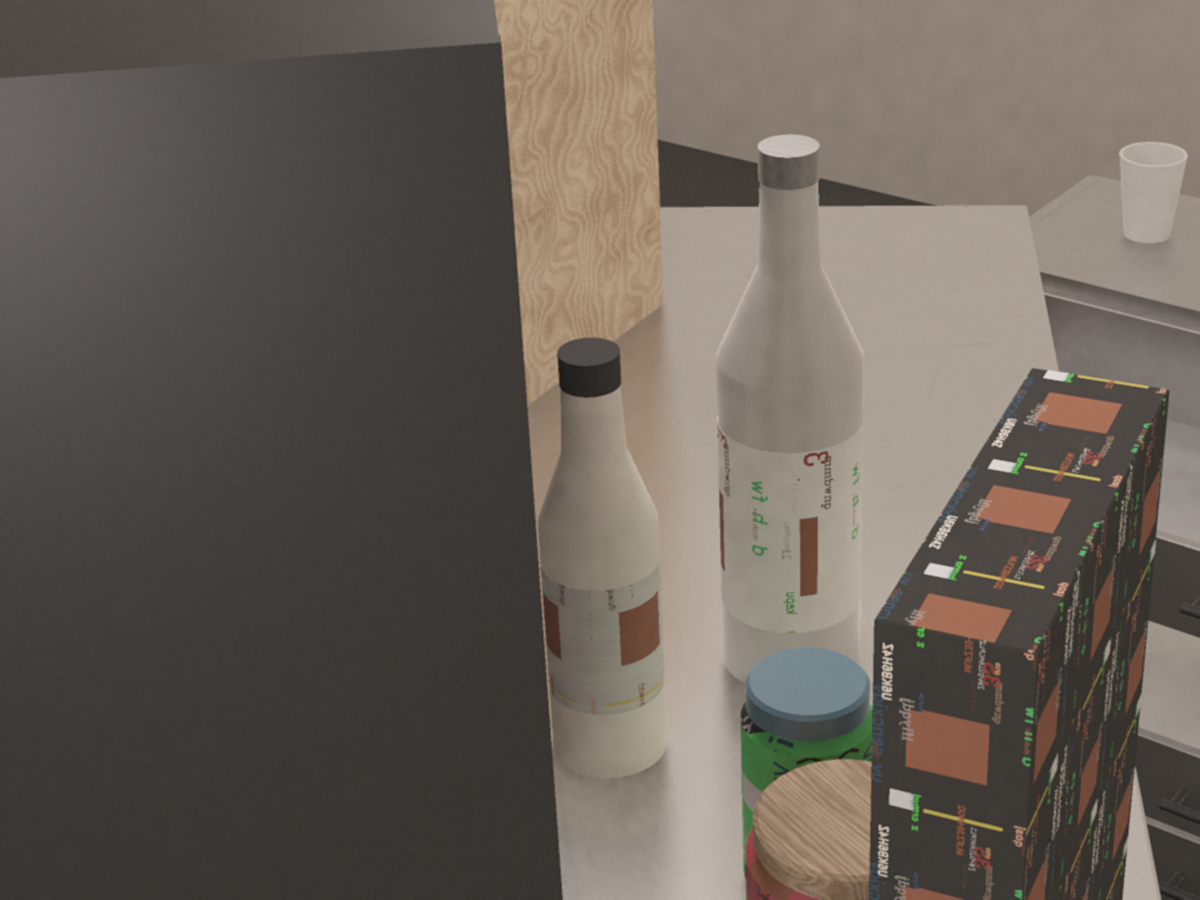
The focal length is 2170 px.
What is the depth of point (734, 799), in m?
1.10
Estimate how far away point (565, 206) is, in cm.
145.9
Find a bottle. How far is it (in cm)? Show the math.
Location: (789, 435)
Edges: (717, 409), (862, 409)
Span in the image = 862 - 717 = 145 px
Actual span ≈ 7.4 cm
Distance from the camera = focal length · actual span / span in the image = 2170 · 7.4 / 145 = 110.7 cm
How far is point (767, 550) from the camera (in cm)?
113.1
